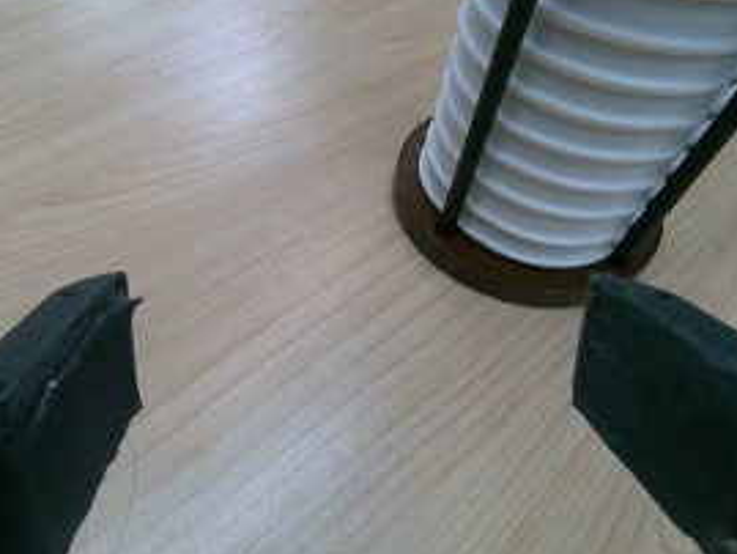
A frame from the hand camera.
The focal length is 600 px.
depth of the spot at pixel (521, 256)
22.3 centimetres
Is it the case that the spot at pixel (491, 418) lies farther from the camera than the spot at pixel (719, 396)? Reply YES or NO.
YES
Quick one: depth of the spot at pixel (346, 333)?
21.1 centimetres
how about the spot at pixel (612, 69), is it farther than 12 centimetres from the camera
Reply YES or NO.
YES
